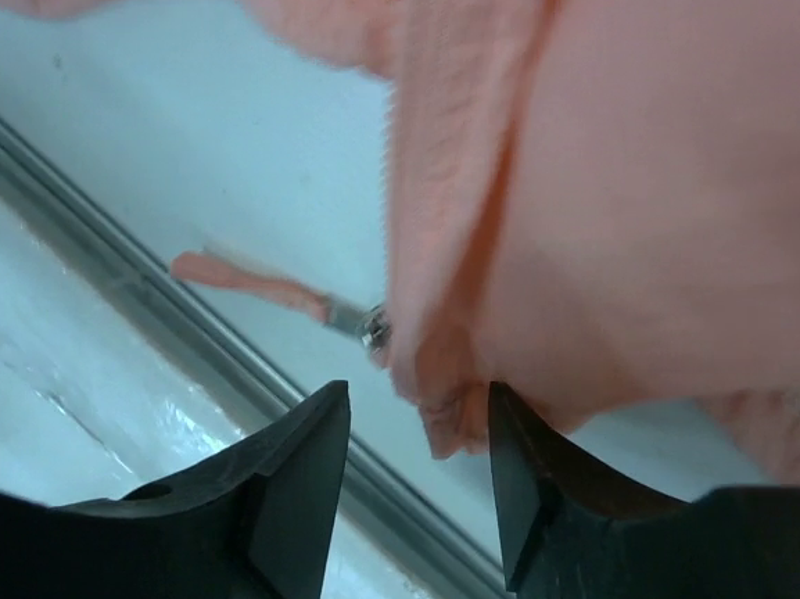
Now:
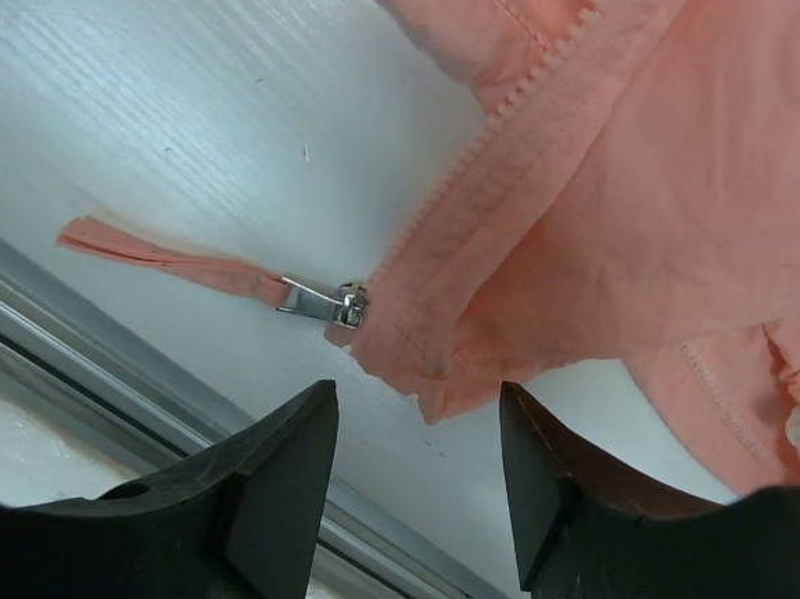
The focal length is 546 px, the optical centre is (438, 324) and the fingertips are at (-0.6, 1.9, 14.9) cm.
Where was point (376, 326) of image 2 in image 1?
[397, 347]
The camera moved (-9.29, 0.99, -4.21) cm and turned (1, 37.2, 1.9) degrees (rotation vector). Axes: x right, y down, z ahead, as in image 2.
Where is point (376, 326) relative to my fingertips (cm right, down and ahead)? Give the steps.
Same point in image 1: (397, 347)
Lens distortion: small
Without the rotation = (397, 347) rotated by (-1, -37.2, -1.9) degrees = (-44, 375)
Disparity in x = -44 - 376 = -420 px
Pixels from centre = -44 - 438 = -482 px
Depth = (focal length * move right - pixels from centre * move ahead) / disparity = (546 * (-9.29) - (-482) * (-4.21)) / (-420) = (-5072.34 - 2029.22) / (-420) = -7101.56 / (-420) = 16.9 cm
Right of the camera = (x - centre x) * depth / focal length = (376 - 438) * 16.9 / 546 = -1.9 cm
Down from the camera = (y - centre y) * depth / focal length = (326 - 324) * 16.9 / 546 = 0.1 cm
From the fingertips = (right, down, depth) - fingertips = (-1.9, 0.1, 16.9) - (-0.6, 1.9, 14.9) = (-1.3, -1.8, 2.0) cm
Is that point where the fingertips would close? no
